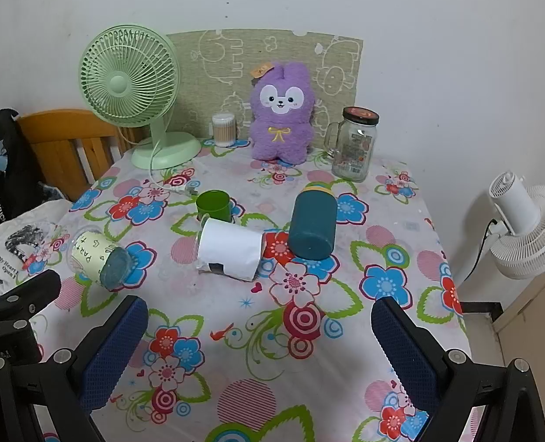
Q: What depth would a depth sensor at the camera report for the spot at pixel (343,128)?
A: 492 millimetres
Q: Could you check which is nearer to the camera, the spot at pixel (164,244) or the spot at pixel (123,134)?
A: The spot at pixel (164,244)
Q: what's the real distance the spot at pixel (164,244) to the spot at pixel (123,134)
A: 452 millimetres
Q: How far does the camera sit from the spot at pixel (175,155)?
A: 569 millimetres
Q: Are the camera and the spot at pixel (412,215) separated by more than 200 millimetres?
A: Yep
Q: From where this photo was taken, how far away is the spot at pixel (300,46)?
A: 505 millimetres
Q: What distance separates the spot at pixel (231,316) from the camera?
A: 307 millimetres
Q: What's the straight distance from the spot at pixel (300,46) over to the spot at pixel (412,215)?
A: 431 millimetres
